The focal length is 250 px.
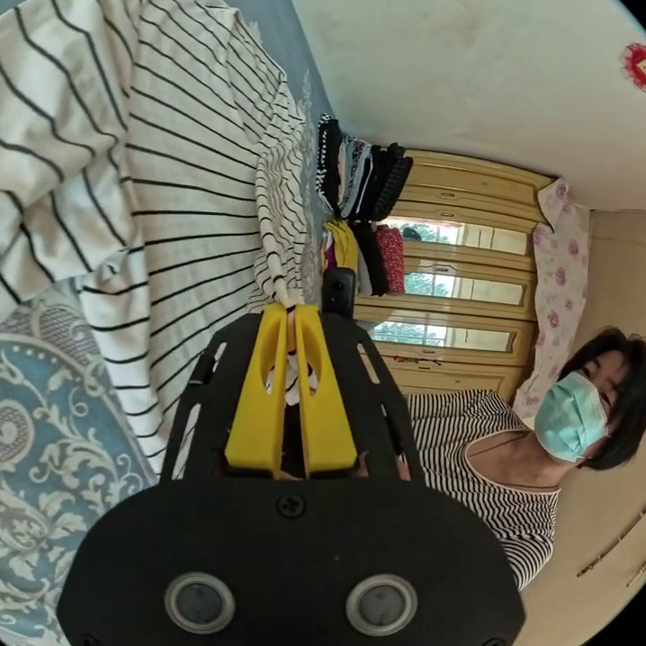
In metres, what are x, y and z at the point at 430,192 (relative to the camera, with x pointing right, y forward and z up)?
(0.729, 1.466, 0.847)

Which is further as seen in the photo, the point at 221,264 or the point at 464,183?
the point at 464,183

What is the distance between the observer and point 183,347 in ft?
0.701

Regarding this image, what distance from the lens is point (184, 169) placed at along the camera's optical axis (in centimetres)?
18.0

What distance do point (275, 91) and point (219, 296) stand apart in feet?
1.296

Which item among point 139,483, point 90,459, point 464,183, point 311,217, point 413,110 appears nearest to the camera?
point 90,459

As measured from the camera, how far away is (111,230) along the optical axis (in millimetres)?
107

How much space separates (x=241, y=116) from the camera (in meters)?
0.253

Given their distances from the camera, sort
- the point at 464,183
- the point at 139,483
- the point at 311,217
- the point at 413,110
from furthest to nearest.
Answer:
the point at 464,183
the point at 413,110
the point at 311,217
the point at 139,483

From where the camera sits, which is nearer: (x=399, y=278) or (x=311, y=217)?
(x=311, y=217)

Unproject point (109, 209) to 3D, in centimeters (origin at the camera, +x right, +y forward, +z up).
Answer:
(-12.2, 10.3, 6.7)

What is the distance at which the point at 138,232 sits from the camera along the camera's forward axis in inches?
5.36

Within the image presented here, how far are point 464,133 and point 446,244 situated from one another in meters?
0.739

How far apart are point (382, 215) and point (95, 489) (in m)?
1.356

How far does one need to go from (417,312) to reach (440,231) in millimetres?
597

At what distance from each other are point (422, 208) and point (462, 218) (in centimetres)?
29.1

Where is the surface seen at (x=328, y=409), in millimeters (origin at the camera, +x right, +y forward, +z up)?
(2, 76, -27)

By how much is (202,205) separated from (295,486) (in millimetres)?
253

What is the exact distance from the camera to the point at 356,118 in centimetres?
105.3

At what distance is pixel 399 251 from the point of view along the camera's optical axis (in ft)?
4.324

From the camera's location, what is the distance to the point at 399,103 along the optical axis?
873 mm

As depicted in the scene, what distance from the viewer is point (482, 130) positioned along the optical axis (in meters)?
0.988

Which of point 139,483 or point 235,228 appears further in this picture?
point 235,228
